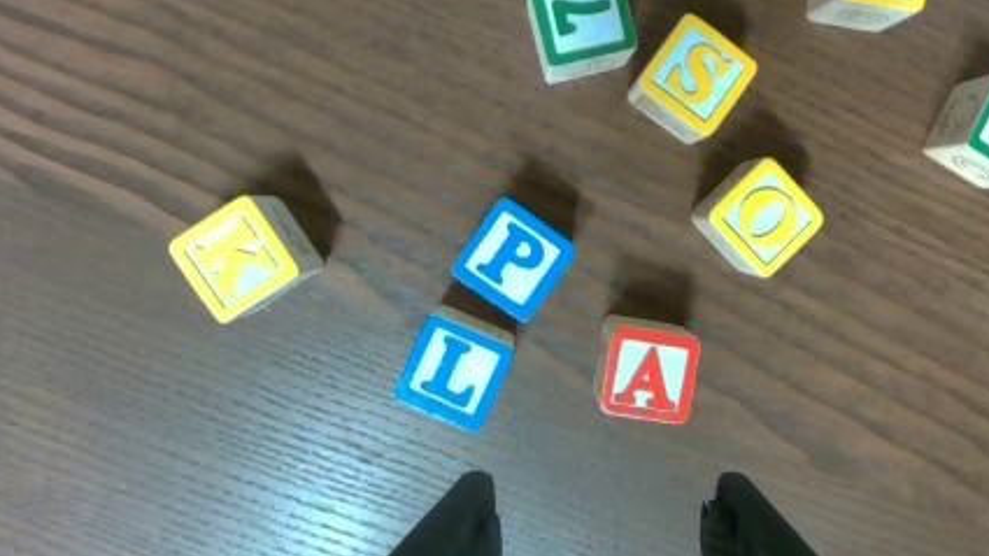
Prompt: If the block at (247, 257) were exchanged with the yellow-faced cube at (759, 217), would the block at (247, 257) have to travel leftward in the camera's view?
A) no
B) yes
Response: A) no

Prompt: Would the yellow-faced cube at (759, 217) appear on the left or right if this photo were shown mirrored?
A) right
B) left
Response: B) left

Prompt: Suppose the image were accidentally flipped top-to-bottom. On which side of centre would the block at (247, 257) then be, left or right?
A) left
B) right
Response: A) left

